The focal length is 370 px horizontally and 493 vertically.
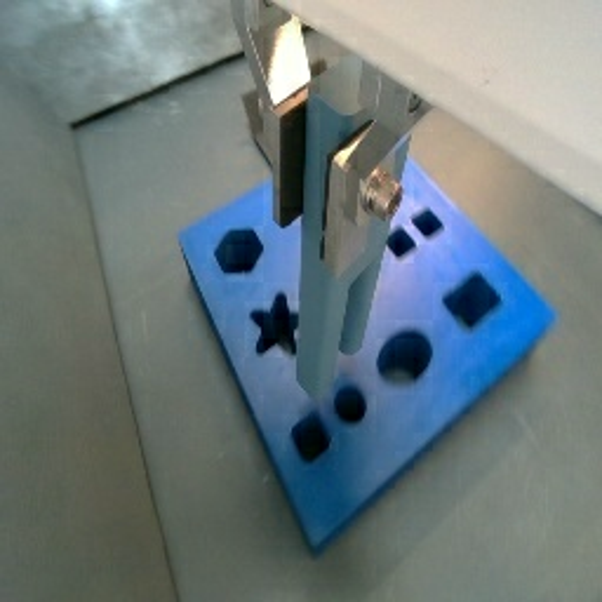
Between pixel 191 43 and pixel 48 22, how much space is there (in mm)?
178

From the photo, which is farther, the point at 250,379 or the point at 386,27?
the point at 250,379

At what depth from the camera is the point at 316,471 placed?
0.239 metres

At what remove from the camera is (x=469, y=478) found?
28.1 cm

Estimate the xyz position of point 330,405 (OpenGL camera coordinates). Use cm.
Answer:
(2.5, -5.4, -25.8)

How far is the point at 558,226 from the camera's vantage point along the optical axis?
1.276ft

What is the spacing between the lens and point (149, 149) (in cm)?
47.1

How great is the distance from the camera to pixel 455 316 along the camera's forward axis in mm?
324

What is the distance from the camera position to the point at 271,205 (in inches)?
13.64

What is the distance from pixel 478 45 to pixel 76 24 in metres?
0.576

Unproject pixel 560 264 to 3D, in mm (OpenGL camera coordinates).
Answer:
(268, 29, -367)

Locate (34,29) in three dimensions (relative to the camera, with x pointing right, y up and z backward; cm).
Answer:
(-33.2, 26.3, -46.6)

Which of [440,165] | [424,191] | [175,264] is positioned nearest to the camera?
[424,191]

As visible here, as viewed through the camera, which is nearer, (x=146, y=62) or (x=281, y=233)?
(x=281, y=233)

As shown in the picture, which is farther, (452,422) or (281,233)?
(281,233)

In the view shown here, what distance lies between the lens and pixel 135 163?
1.506 ft

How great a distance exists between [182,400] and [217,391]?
0.101ft

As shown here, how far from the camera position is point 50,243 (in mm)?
345

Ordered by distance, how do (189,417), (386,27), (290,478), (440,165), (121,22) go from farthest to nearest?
(121,22) → (440,165) → (189,417) → (290,478) → (386,27)

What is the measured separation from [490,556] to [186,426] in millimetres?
240

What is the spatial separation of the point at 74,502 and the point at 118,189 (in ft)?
0.958

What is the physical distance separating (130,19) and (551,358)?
0.585 m

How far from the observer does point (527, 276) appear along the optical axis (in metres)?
0.362
